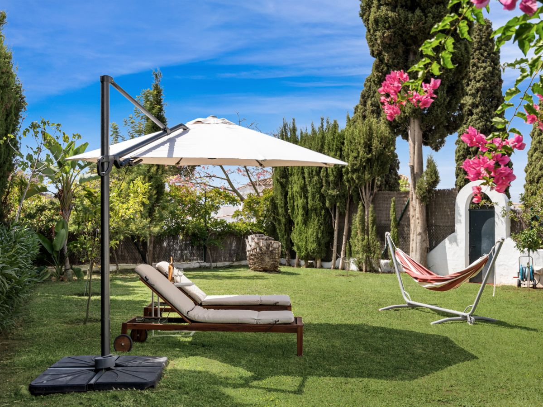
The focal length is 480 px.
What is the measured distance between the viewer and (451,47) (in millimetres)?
2594

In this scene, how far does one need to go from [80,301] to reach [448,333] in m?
6.15

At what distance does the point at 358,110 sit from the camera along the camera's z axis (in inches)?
767

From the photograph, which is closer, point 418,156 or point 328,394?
point 328,394

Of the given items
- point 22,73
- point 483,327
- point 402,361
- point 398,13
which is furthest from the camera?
point 398,13

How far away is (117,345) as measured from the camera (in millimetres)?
5089

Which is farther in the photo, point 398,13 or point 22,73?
point 398,13

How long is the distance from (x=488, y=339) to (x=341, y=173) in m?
9.43

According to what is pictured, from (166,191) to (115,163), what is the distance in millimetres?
11770

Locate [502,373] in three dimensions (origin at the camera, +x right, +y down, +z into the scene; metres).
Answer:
(2.28, 1.68, 4.69)

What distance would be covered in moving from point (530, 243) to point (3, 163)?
1153 centimetres

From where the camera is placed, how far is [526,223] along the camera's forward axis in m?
11.8

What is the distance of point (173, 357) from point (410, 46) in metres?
12.0

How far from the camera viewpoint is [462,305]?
339 inches

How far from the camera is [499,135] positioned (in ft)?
10.00

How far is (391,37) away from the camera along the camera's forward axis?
13.8m

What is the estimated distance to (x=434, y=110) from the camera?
1340cm

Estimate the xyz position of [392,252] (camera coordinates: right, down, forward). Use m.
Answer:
(2.06, 0.82, 8.10)

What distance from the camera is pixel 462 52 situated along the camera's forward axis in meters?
13.2

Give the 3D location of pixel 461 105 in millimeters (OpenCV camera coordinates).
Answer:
(5744, -2957, 14391)

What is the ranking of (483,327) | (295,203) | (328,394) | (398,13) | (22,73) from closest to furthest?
(328,394) < (483,327) < (22,73) < (398,13) < (295,203)

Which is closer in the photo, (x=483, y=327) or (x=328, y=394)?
(x=328, y=394)

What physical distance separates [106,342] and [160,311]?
1977mm
